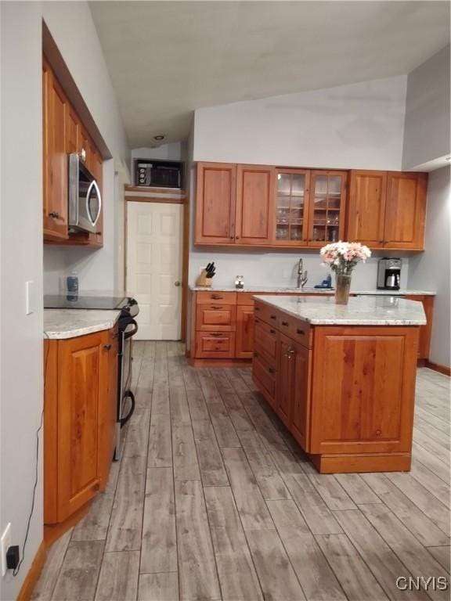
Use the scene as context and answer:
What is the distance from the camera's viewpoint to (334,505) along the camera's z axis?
7.03 ft

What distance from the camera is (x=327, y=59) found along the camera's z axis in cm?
417

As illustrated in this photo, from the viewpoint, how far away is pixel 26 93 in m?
1.39

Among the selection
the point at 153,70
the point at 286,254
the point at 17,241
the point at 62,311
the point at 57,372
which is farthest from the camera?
the point at 286,254

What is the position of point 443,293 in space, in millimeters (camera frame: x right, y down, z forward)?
(2520, -77, 4980)

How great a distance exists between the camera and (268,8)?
3.01 m

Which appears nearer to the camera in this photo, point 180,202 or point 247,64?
point 247,64

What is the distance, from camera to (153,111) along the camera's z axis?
4.62 metres

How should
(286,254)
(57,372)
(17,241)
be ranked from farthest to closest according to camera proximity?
1. (286,254)
2. (57,372)
3. (17,241)

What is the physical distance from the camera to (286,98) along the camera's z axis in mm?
5012

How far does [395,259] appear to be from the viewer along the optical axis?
5.44m

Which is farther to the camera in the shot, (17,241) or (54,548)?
(54,548)

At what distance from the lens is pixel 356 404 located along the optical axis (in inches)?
96.0

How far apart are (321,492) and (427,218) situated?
413cm

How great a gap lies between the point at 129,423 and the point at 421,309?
219 centimetres

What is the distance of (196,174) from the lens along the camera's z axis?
202 inches

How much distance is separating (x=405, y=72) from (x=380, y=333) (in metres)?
4.07

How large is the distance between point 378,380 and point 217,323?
262 cm

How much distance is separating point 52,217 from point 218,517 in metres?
1.62

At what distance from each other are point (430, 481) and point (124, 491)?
1680mm

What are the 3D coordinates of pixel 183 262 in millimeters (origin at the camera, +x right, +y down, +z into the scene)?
(-595, -540, 6125)

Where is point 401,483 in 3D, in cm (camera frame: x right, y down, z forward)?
(98, 102, 239)

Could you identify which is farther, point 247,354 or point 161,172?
point 161,172
